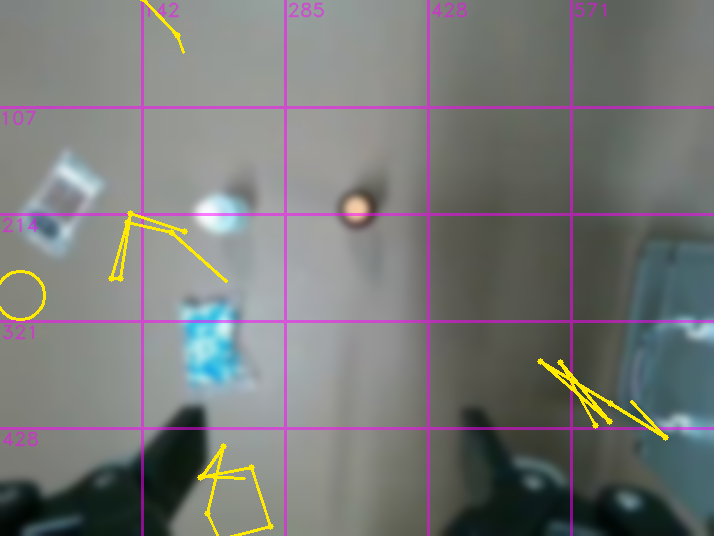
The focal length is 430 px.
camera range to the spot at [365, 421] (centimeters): 62
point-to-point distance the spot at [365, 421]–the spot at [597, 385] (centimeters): 33
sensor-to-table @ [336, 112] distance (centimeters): 57
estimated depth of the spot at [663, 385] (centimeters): 46
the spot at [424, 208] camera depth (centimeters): 59
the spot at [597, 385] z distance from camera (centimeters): 61
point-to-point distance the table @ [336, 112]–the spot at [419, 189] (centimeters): 15
